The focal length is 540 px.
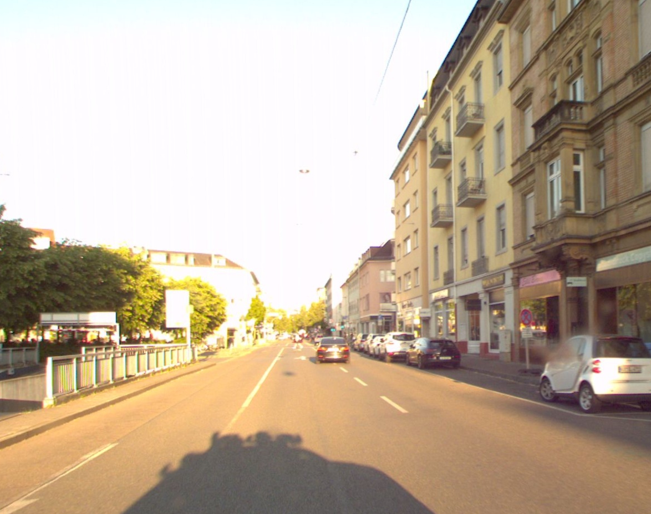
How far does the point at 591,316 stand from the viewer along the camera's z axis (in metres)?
16.8

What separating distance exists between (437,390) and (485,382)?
284 cm

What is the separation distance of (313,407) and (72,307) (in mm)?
27177

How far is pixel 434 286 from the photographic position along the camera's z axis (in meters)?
38.5

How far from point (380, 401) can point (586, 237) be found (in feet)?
31.8

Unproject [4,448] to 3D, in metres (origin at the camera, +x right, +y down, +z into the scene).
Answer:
(-4.84, 2.99, 9.15)

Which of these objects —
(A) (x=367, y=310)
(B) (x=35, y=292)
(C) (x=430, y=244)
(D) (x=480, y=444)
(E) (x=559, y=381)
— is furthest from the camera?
(A) (x=367, y=310)

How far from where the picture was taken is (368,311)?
7443cm

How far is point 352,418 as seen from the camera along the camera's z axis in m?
9.71

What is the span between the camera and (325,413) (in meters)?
10.3

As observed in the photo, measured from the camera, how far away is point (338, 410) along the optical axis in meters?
10.9

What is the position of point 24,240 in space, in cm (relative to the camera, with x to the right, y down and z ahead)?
(-1528, -58, 3224)

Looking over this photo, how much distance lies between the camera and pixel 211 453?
7.42m

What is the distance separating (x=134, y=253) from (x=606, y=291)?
1396 inches

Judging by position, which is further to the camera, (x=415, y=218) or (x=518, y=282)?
(x=415, y=218)

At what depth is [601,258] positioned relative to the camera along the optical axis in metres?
16.4

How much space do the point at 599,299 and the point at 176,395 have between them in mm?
13403

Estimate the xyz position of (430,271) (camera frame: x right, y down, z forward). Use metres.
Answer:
(8.07, 1.04, 39.49)

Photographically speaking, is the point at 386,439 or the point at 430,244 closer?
the point at 386,439

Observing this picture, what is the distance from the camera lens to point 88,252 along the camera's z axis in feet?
131

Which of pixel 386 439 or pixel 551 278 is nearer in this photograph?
pixel 386 439

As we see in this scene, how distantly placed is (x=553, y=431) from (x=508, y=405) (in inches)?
127

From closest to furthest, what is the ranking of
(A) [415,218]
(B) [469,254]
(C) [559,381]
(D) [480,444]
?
(D) [480,444]
(C) [559,381]
(B) [469,254]
(A) [415,218]
